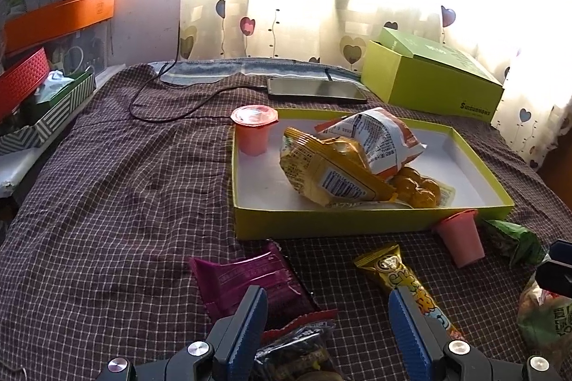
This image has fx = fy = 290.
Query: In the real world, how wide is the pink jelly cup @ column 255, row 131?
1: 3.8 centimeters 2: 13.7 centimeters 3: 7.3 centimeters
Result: 1
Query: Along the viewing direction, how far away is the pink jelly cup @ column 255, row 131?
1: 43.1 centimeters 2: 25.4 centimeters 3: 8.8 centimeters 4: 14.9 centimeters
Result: 2
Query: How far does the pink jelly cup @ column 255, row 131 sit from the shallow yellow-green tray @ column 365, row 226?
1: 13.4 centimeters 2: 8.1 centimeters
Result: 1
